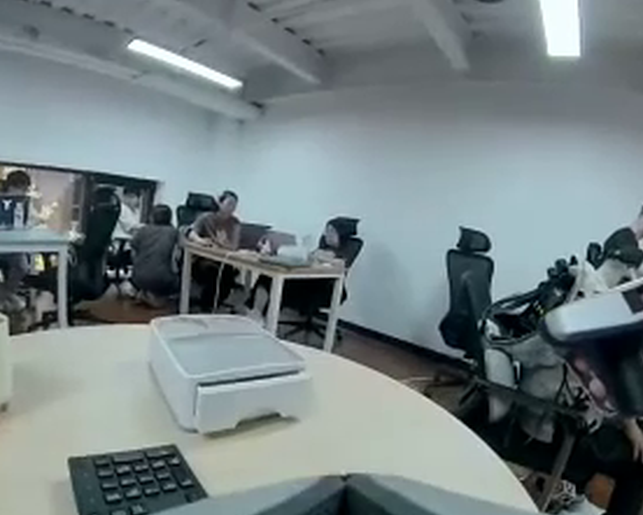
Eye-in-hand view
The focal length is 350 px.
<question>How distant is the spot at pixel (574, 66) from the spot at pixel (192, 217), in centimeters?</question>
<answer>375.5 centimeters</answer>
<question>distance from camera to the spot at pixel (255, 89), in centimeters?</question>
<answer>456.7 centimeters</answer>
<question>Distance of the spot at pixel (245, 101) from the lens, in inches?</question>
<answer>182.9 inches</answer>
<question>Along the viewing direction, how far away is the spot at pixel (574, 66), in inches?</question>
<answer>94.1 inches</answer>
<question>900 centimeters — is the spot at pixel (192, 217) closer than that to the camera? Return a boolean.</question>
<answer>true</answer>
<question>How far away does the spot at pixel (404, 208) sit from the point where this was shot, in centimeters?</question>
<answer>339.6 centimeters</answer>
